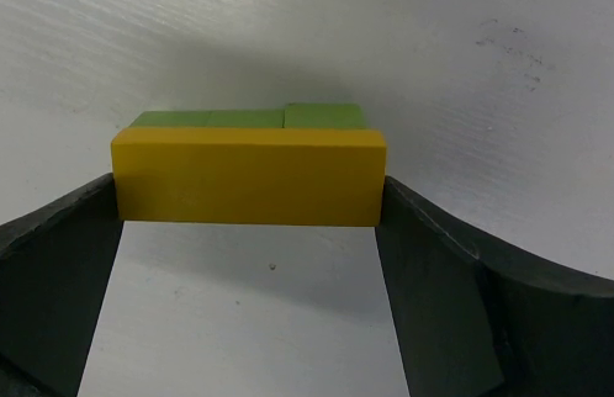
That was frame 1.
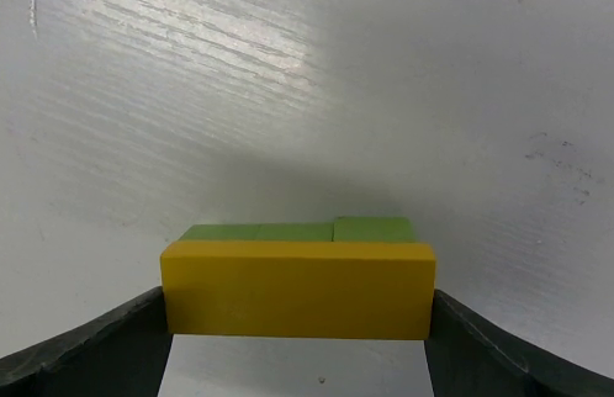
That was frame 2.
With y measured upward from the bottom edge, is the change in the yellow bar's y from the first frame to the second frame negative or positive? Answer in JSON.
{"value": "negative"}

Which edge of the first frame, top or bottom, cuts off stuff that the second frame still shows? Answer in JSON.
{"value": "top"}

